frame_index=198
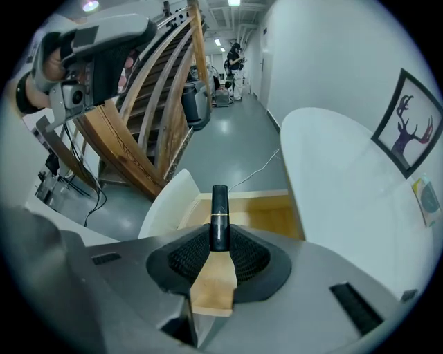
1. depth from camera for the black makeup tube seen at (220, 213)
0.115 m
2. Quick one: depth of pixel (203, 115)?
1.559 m
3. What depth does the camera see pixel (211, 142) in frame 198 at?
1.423 m
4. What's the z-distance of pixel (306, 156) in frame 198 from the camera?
0.087 m
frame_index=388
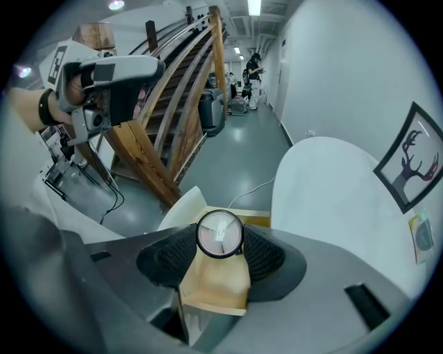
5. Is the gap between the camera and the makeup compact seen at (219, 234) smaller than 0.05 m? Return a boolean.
false
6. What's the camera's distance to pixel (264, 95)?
3.085 m
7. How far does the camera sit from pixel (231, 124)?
2.048 m
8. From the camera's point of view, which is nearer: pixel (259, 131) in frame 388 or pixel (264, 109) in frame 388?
pixel (259, 131) in frame 388
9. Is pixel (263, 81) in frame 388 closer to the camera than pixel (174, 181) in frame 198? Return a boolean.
false
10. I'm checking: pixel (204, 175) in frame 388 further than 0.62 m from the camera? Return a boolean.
true
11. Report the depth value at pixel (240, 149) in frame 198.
1.286 m
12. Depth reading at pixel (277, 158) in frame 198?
1.135 m
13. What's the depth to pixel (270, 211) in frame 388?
0.108 m
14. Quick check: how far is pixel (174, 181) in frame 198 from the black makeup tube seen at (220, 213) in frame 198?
0.095 m
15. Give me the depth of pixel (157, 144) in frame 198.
0.870 m
